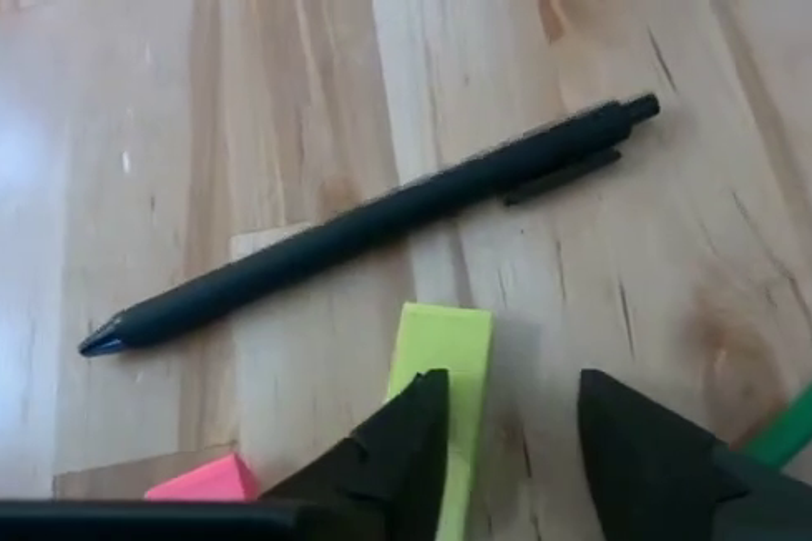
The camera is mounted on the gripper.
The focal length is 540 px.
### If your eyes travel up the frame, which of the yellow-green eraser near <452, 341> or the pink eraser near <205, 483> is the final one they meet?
the yellow-green eraser

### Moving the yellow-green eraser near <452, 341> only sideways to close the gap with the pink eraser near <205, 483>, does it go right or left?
left

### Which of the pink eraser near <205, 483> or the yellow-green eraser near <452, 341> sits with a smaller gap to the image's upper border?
the yellow-green eraser

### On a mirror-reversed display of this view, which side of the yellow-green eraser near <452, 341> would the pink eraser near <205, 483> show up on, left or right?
right

